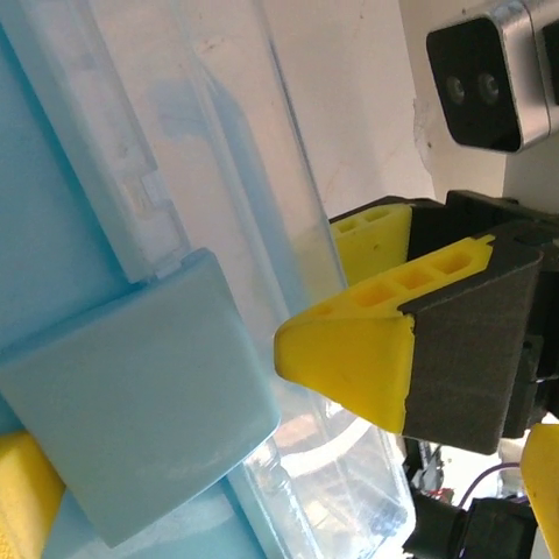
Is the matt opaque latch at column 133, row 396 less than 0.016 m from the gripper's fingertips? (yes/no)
No

